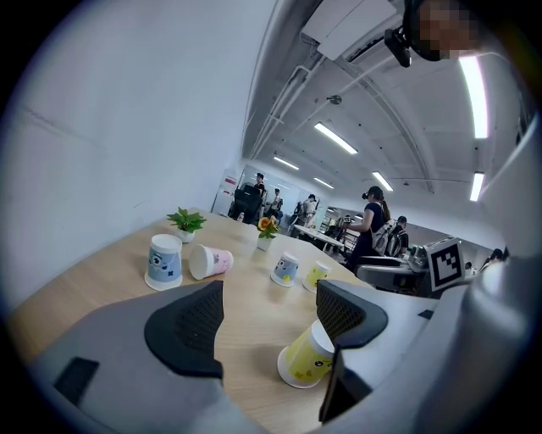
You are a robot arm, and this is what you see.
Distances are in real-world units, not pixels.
the point at (285, 289) → the point at (255, 147) length ... 4.94m
the point at (273, 186) depth (from camera) ... 5.01m
the point at (174, 244) compared to the point at (388, 197), nearer ... The point at (174, 244)
